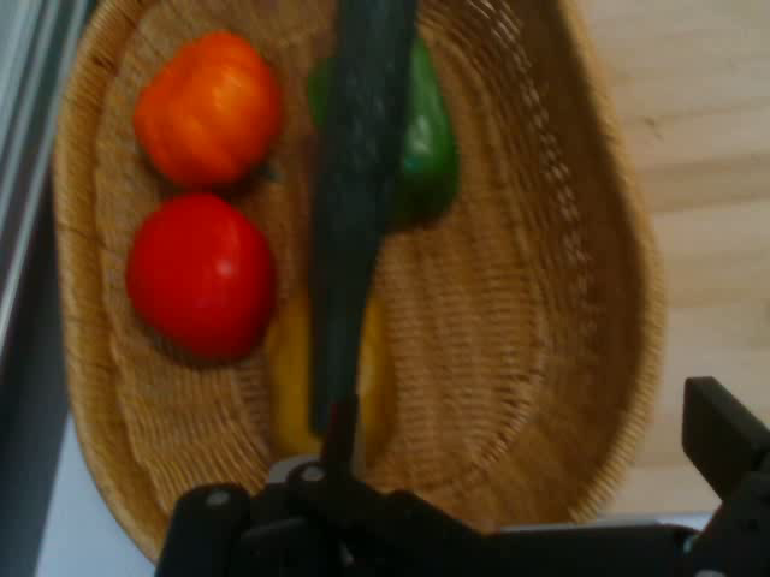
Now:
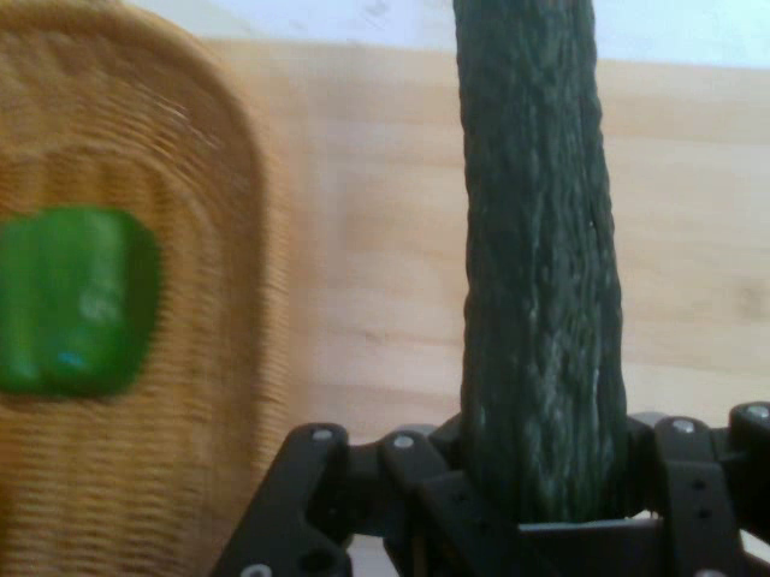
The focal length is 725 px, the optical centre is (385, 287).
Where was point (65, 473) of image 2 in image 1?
[411, 289]
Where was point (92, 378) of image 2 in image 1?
[427, 189]
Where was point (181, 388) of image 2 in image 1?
[489, 202]
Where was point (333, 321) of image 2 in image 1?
hidden
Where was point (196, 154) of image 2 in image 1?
[448, 6]
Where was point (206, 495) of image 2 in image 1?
[540, 280]
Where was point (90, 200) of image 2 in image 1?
hidden
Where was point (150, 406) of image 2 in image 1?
[468, 222]
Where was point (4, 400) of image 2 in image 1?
hidden
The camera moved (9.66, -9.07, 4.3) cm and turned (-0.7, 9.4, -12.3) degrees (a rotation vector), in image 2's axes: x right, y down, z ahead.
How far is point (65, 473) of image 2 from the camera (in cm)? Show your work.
In image 1: (411, 289)
Lens distortion: small
Without the rotation = (411, 289) rotated by (0.7, -9.4, 12.3) degrees = (292, 273)
Disparity in x = 292 - 65 = 227 px
Pixels from centre = 292 - 385 = -93 px
Depth = (focal length · move right - pixels from centre · move ahead) / disparity = (725 · 9.66 - (-93) · 4.3) / 227 = (7003.5 - (-399.9)) / 227 = 7403.4 / 227 = 32.6 cm
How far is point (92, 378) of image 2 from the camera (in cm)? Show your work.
In image 1: (427, 189)
Lens distortion: small
Without the rotation = (427, 189) rotated by (0.7, -9.4, 12.3) degrees = (330, 178)
Disparity in x = 330 - 92 = 238 px
Pixels from centre = 330 - 385 = -55 px
Depth = (focal length · move right - pixels from centre · move ahead) / disparity = (725 · 9.66 - (-55) · 4.3) / 238 = (7003.5 - (-236.5)) / 238 = 7240 / 238 = 30.4 cm
